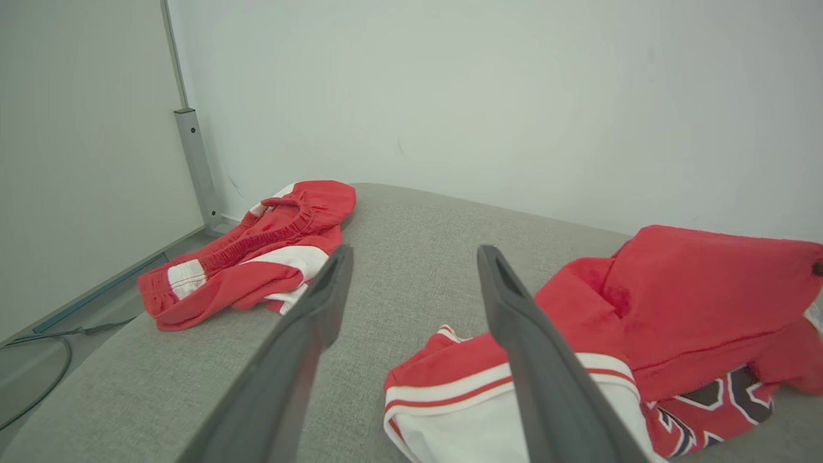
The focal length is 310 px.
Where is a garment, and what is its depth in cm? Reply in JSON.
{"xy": [255, 267], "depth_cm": 23.9}
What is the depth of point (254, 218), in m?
0.345
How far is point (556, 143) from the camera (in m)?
0.545
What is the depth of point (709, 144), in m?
0.481
